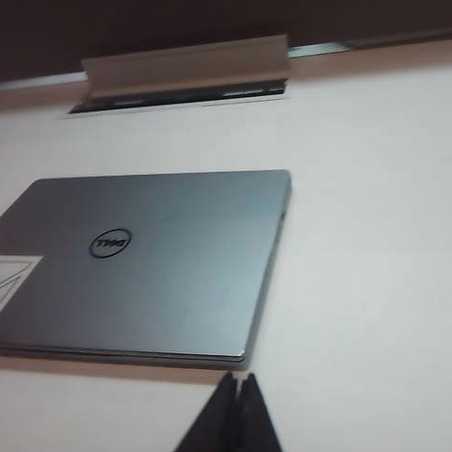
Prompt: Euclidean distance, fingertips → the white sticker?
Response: approximately 40.4 cm

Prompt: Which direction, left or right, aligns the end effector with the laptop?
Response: left

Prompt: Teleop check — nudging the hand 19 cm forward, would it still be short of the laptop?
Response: yes

